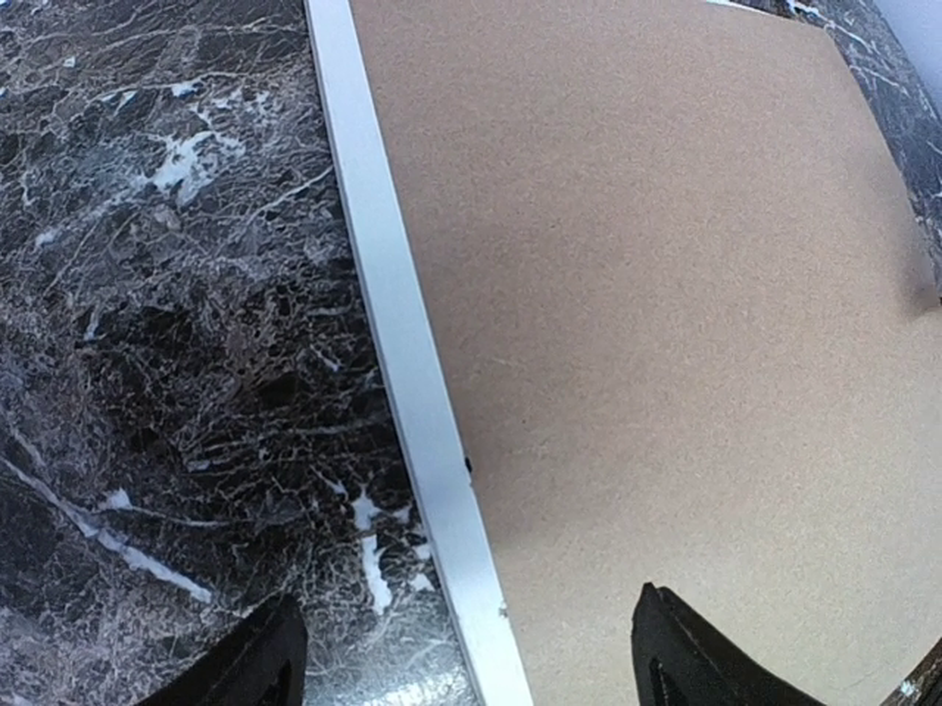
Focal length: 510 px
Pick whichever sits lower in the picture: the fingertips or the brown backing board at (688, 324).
the fingertips
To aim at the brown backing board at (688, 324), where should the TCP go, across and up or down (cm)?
right 8.4, then up 2.5
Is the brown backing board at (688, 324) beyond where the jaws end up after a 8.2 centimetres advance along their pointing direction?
yes
